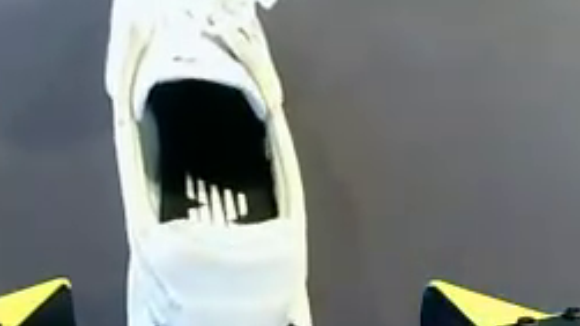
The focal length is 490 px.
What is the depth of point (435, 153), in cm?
31.3
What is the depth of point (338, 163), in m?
0.304
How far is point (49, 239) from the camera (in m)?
0.258
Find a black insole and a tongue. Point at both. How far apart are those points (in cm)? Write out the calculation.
Black insole: pixel (211, 135), depth ≈ 26.0 cm
Tongue: pixel (197, 58), depth ≈ 21.1 cm
Offset across the image ≈ 3.6 cm
Depth offset = 26.0 − 21.1 = 4.9 cm
Distance = √(offset across the image² + depth offset²) = √(3.6² + 4.9²) = 6.1 cm
